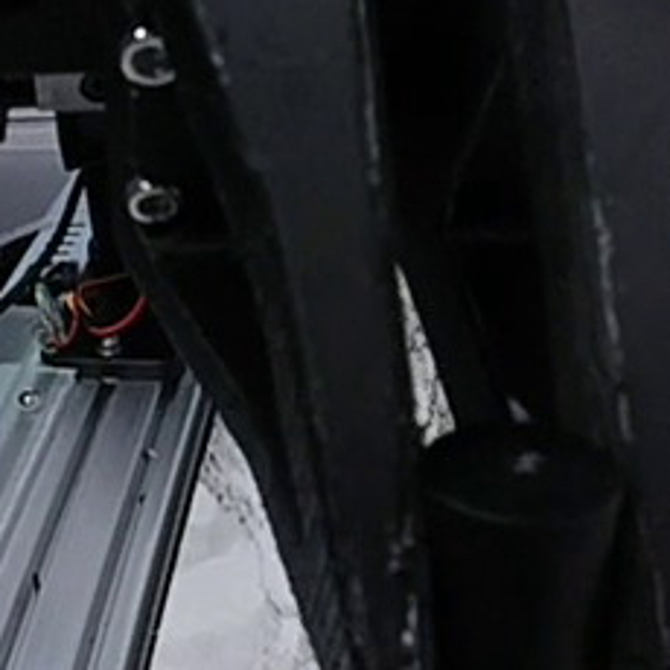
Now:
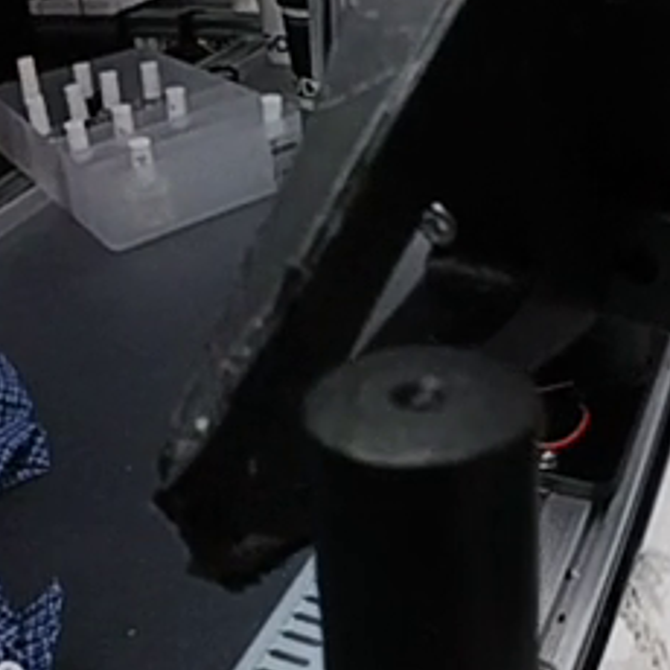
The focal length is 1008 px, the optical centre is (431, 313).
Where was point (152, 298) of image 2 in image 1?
out of view
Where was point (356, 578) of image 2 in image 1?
on the gripper
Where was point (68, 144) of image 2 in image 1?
out of view
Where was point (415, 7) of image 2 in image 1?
moved
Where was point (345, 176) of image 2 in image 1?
moved
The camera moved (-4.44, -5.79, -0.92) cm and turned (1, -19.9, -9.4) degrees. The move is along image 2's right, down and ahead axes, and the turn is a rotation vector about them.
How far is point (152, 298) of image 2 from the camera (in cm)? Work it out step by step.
Same point in image 1: out of view, so can't triangulate
Depth ≈ 63.0 cm
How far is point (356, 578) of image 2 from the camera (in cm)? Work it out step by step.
Same point in image 1: it moves with the camera, so can't triangulate
Depth ≈ 6.0 cm
